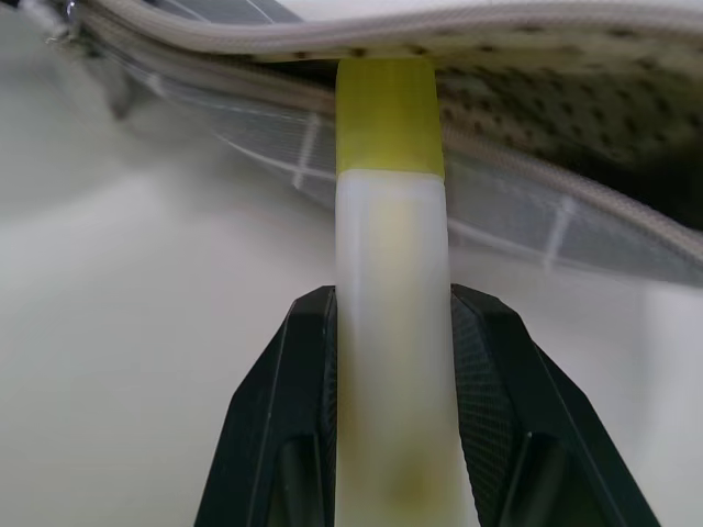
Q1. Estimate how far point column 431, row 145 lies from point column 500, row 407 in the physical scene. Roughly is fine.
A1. about 5 cm

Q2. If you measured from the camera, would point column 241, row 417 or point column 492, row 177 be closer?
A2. point column 241, row 417

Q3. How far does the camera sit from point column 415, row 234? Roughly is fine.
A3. about 8 cm

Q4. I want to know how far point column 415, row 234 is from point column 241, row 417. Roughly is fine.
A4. about 5 cm

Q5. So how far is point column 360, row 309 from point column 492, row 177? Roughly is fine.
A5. about 4 cm

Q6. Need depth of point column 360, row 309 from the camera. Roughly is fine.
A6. about 8 cm

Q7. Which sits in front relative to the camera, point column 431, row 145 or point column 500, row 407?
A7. point column 500, row 407

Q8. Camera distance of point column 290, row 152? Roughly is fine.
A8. about 11 cm

